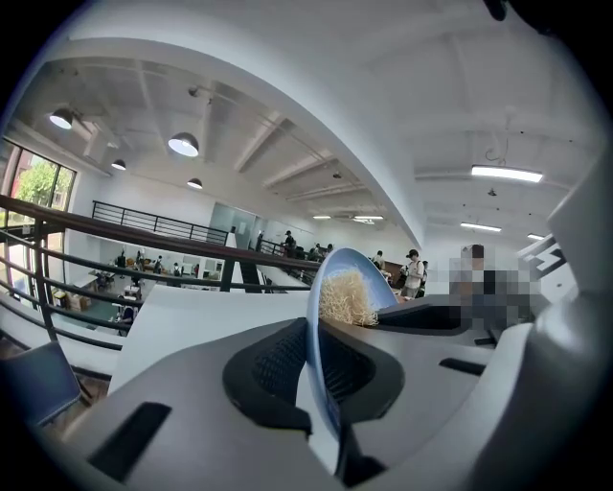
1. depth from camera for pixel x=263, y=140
about 324 cm
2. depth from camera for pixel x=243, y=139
about 339 cm
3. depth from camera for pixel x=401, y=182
about 231 cm
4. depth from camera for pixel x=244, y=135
about 323 cm
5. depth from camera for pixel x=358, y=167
about 148 cm
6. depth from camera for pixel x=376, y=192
about 192 cm
